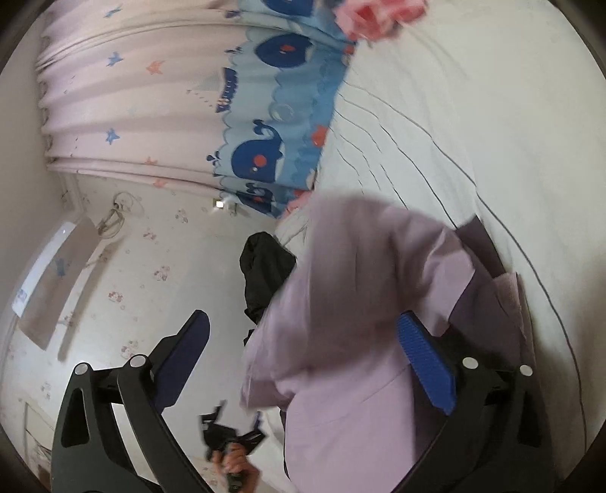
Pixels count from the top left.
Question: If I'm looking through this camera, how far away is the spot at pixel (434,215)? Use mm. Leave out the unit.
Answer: 274

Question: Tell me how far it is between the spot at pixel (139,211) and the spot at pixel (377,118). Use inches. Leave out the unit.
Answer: 62.7

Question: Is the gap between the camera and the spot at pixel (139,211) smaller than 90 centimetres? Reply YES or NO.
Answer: NO

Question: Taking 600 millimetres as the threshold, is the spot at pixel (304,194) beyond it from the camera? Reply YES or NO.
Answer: YES

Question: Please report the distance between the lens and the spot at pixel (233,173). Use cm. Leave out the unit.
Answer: 96.6

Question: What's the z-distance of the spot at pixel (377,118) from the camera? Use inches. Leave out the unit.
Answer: 18.9

